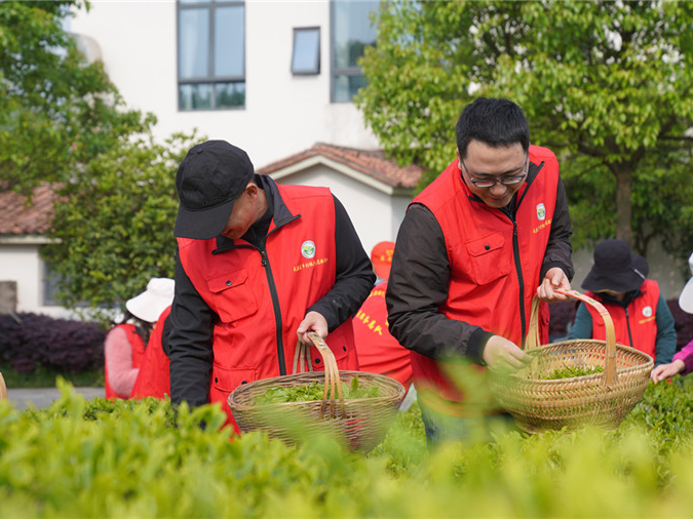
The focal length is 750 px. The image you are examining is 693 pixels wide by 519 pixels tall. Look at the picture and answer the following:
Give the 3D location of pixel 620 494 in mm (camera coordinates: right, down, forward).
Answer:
(394, 339, 1080)

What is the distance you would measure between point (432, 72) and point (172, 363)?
29.3 feet

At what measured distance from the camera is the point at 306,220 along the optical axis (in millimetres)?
2998

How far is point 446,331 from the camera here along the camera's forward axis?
2708mm

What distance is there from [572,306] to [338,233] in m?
11.3

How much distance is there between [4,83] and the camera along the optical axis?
38.9ft

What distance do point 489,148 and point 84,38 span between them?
690 inches

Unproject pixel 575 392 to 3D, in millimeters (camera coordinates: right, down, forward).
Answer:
(786, 456, 2578)

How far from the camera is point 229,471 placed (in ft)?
4.73

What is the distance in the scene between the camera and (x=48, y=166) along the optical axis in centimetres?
1303

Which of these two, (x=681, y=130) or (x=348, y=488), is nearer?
(x=348, y=488)

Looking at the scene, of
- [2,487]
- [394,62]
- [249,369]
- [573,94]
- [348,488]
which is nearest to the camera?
[2,487]

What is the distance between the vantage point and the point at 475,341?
2665 mm

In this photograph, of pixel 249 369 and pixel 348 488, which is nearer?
pixel 348 488

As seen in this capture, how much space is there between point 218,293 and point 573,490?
2011 millimetres

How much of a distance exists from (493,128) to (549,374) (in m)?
1.00

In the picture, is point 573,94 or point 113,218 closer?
point 573,94

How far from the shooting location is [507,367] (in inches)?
103

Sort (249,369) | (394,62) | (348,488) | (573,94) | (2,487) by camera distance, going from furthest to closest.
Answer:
(394,62) > (573,94) > (249,369) > (348,488) > (2,487)

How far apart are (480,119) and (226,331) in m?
1.25

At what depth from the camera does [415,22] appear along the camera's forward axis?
11.7 metres

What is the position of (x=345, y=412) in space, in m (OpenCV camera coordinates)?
(0.00, 0.49, 2.39)

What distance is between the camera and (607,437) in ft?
7.87
